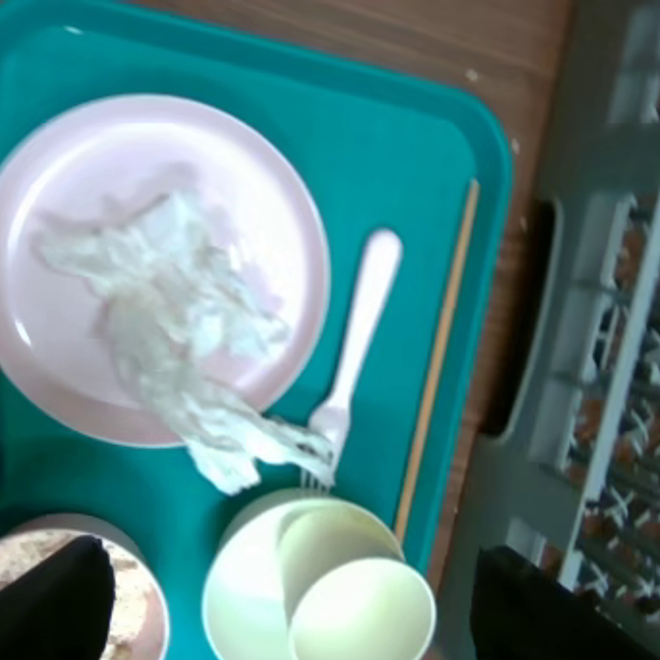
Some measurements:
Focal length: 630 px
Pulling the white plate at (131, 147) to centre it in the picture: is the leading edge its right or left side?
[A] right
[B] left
A

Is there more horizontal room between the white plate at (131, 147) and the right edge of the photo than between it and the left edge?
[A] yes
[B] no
A

